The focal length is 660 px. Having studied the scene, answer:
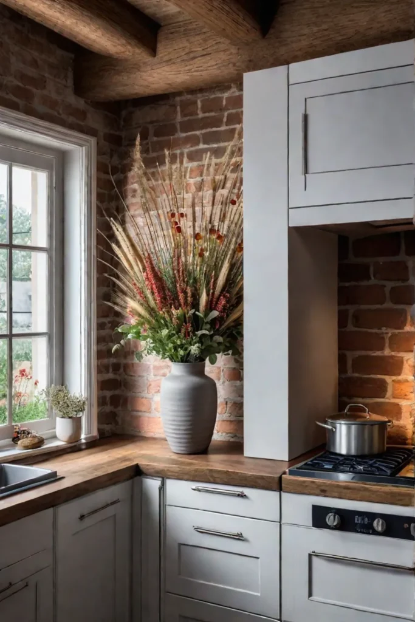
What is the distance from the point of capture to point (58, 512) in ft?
8.18

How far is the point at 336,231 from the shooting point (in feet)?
10.1

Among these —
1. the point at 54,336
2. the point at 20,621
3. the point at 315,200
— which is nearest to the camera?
the point at 20,621

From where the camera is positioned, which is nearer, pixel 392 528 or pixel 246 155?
pixel 392 528

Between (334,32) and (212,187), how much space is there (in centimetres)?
84

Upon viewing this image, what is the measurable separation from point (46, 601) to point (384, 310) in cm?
192

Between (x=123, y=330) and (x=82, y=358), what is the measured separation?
0.41m

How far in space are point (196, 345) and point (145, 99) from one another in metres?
1.54

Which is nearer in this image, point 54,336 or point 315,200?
point 315,200

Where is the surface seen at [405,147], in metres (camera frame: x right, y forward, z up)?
(0.78, 2.58, 0.65)

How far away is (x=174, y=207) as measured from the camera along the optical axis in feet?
10.7

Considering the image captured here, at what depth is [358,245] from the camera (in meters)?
3.19

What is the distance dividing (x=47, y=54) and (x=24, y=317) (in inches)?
51.8

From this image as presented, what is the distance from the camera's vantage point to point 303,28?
280 centimetres

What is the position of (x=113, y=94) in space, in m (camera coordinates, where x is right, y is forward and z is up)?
(-0.49, 3.43, 1.13)

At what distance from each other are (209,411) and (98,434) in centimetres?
80

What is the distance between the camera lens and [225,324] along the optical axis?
10.2 ft

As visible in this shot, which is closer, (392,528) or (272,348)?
(392,528)

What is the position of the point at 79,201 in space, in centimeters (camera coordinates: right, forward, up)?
(-68, 349, 58)

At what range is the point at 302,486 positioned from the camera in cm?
254

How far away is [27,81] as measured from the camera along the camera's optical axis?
10.3 feet

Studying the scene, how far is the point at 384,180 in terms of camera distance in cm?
263

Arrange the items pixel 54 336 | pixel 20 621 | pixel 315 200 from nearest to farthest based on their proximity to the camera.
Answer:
pixel 20 621 → pixel 315 200 → pixel 54 336
